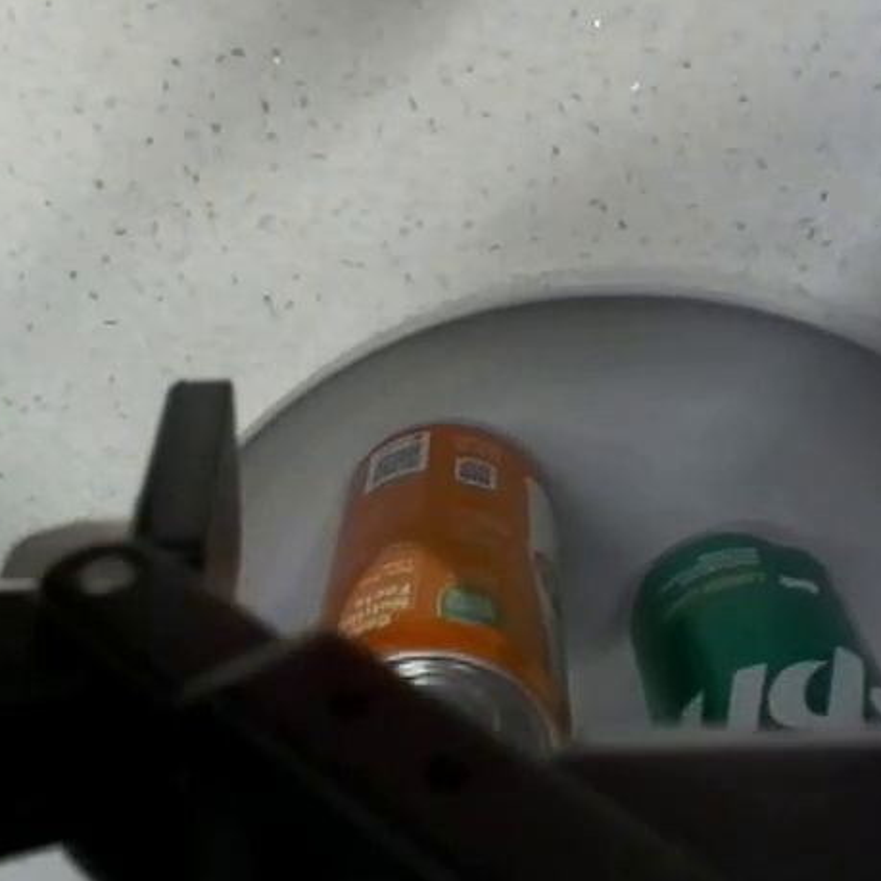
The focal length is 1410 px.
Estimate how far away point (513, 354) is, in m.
0.360
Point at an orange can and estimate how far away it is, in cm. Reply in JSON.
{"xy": [446, 546], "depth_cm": 31.0}
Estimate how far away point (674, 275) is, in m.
0.352
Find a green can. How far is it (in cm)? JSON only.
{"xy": [759, 628], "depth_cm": 33.6}
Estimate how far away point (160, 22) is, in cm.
33.8
